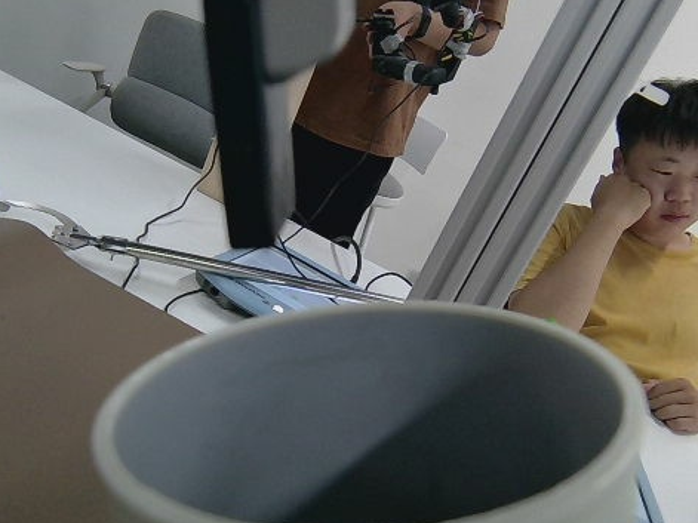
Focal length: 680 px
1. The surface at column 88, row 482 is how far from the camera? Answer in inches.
Approximately 14.9 inches.
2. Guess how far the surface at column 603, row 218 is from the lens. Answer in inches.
47.4 inches from the camera.
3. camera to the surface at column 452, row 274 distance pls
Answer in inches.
19.0 inches, roughly.
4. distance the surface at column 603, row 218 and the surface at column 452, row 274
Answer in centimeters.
Close to 81.4 centimeters.
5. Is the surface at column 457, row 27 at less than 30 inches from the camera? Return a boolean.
false
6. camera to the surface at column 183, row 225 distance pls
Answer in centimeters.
Approximately 103.5 centimeters.
